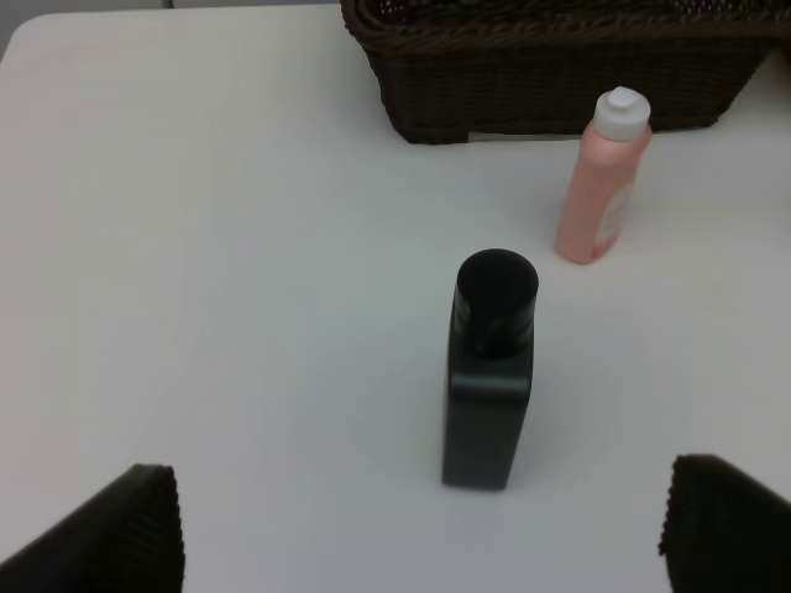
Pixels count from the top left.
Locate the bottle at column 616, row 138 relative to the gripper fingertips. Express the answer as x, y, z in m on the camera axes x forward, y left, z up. (0.260, -0.106, 0.112)
